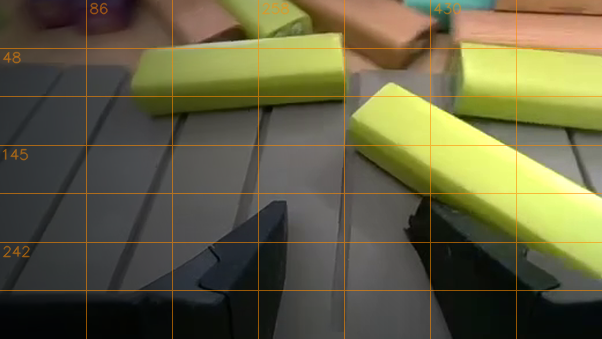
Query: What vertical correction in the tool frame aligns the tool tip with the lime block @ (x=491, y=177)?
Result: Up: 0.016 m
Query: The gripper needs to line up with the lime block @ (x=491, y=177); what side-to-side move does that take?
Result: Right: 0.033 m
